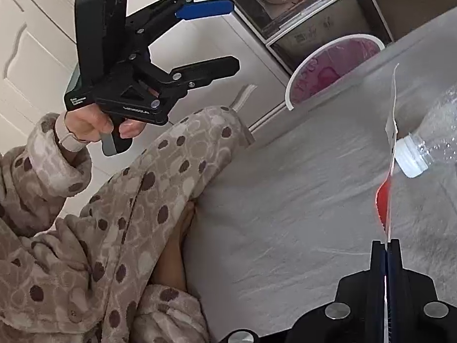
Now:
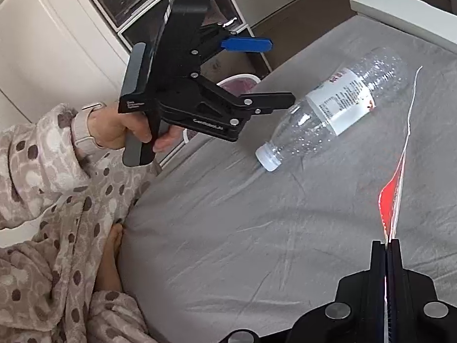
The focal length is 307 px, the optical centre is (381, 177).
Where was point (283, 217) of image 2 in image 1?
[421, 248]
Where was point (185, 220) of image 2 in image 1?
[274, 219]
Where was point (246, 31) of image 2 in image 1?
out of view
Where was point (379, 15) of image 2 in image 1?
out of view
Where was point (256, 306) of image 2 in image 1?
out of view
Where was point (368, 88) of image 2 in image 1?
out of view
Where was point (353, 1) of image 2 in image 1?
out of view
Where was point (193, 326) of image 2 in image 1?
out of view
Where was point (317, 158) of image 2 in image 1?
out of view
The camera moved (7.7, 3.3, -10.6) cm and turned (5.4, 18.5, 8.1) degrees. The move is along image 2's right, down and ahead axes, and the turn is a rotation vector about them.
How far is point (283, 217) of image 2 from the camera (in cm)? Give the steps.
In image 1: (421, 248)
Lens distortion: too large to triangulate
Depth by eye ≈ 33.3 cm
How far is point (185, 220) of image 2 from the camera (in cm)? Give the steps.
In image 1: (274, 219)
Lens distortion: too large to triangulate
Depth by eye ≈ 35.7 cm
